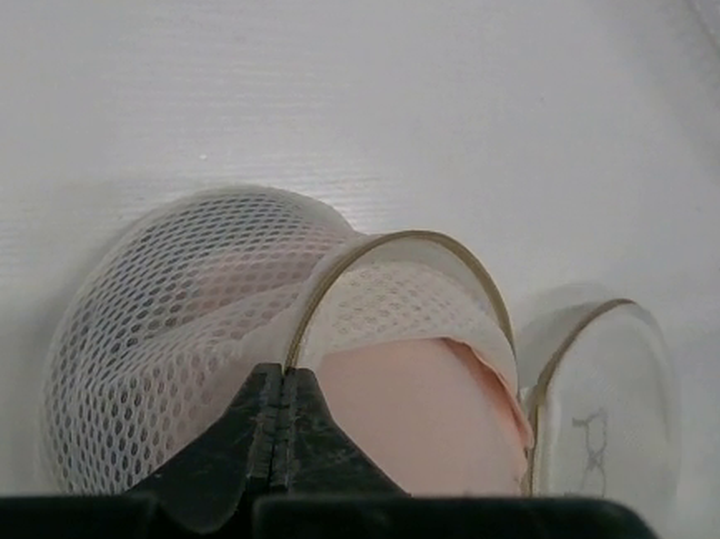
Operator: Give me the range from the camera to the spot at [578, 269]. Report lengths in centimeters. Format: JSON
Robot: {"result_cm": 36.7}
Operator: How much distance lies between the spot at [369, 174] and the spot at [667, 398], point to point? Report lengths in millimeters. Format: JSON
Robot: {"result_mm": 236}
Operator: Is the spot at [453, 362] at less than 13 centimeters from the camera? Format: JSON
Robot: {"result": false}
